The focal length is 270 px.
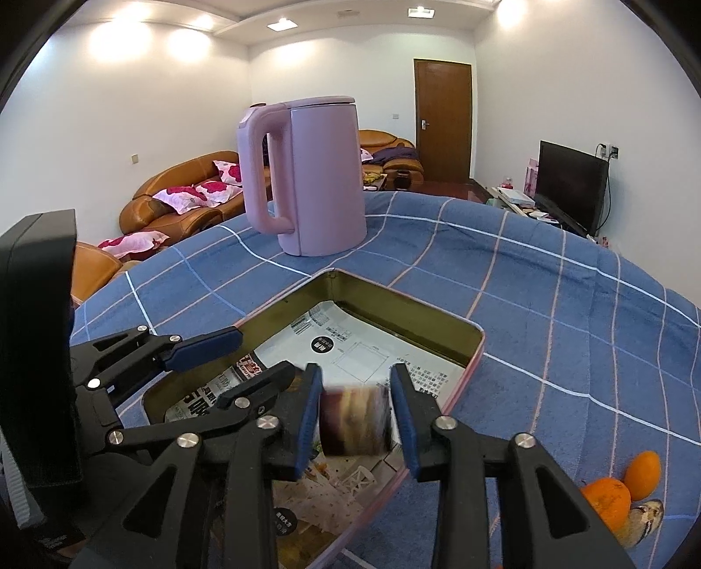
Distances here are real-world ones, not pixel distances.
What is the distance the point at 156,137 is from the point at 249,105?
1978 millimetres

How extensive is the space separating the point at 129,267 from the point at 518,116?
324.9 cm

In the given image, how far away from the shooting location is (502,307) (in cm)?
25.4

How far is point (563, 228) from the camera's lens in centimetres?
122.9

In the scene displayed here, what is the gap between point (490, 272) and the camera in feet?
0.968

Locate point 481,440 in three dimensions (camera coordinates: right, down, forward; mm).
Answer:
(39, 43, 68)

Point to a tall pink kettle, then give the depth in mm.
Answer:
(307, 175), 299 mm

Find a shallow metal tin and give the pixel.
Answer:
(476, 346)

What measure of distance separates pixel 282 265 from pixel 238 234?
11.1 centimetres

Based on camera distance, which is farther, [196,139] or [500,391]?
[196,139]

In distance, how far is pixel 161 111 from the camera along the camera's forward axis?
177.4 centimetres

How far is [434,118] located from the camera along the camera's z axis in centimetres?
321.2

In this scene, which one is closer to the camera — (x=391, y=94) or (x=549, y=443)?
(x=549, y=443)

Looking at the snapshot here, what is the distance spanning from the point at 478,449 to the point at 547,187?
205.6 cm

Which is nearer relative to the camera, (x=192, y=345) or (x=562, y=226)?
(x=192, y=345)

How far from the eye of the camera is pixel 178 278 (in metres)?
0.311

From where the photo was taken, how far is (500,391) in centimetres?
17.7

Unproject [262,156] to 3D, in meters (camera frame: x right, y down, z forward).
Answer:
(-0.100, -0.160, 0.255)

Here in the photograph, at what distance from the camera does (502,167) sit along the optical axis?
250.3 cm
